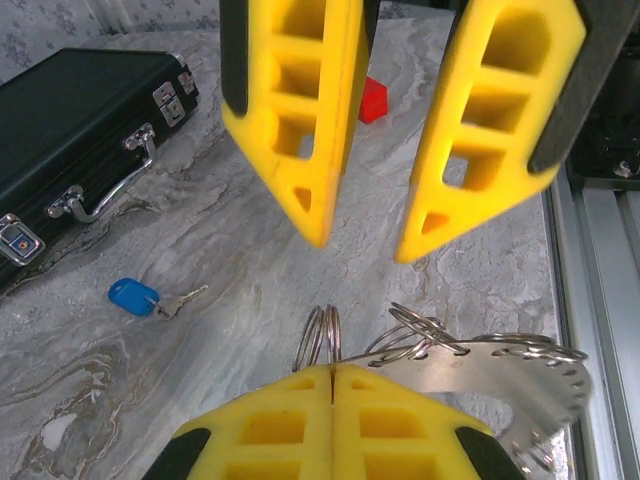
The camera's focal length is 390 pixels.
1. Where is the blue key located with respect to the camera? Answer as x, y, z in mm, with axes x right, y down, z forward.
[-145, 41, 295]
